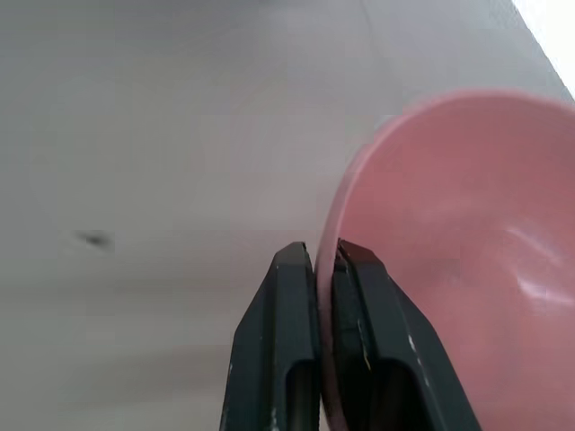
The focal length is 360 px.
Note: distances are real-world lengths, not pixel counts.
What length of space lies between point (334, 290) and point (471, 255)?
90 mm

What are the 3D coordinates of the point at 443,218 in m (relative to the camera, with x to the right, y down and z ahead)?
(0.060, 0.001, 0.133)

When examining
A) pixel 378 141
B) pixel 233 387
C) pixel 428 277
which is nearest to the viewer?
pixel 233 387

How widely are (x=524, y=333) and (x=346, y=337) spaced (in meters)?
0.113

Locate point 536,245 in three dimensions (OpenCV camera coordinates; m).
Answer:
(0.102, 0.012, 0.141)

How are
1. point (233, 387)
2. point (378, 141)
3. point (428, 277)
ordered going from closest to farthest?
point (233, 387) < point (378, 141) < point (428, 277)

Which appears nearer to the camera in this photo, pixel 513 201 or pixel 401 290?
pixel 401 290

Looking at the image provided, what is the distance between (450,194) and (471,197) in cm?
1.0

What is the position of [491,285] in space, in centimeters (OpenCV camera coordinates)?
(8.1, 2.7, 13.6)

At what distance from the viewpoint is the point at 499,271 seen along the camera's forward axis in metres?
0.138

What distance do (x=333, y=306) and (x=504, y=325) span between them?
0.102 meters

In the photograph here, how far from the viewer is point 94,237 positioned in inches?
5.62

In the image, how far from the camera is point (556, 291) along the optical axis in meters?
0.140

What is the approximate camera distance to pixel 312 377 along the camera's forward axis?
5.9 centimetres

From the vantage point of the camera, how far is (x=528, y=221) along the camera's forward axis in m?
0.140

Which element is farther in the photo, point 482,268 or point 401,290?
point 482,268

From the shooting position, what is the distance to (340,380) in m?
0.064

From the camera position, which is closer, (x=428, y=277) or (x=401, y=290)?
(x=401, y=290)

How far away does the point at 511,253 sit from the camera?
140 millimetres

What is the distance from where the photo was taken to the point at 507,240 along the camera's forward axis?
0.459ft

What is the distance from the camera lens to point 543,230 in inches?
5.52

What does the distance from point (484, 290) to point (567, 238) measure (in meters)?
0.041
